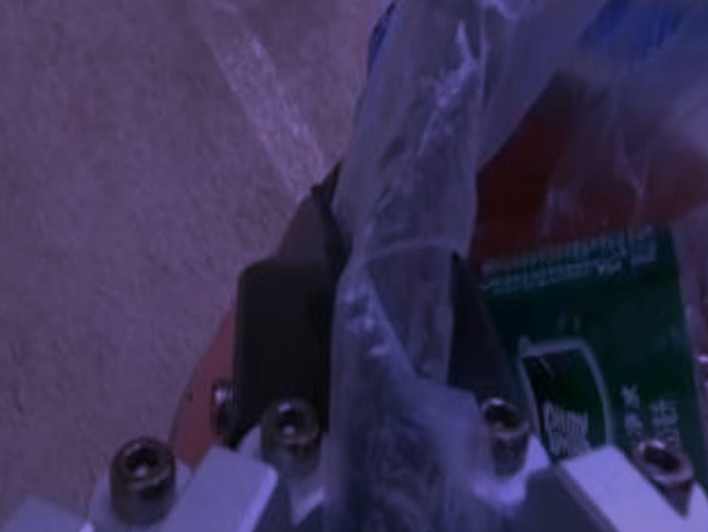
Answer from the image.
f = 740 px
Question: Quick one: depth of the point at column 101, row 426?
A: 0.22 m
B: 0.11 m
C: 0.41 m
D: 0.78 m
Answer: C: 0.41 m

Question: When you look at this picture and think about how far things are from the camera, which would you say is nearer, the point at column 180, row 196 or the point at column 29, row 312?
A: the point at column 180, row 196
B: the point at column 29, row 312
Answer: B: the point at column 29, row 312

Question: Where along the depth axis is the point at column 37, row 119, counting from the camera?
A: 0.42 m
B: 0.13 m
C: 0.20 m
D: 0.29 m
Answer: A: 0.42 m

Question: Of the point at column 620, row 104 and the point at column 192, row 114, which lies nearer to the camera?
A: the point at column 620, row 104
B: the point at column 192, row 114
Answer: A: the point at column 620, row 104

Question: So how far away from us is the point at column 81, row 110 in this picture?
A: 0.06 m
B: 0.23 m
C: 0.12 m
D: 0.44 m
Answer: D: 0.44 m

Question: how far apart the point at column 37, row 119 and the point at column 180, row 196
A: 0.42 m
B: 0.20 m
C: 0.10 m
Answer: C: 0.10 m

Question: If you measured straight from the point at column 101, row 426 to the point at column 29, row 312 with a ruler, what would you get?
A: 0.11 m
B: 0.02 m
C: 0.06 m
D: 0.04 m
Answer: C: 0.06 m

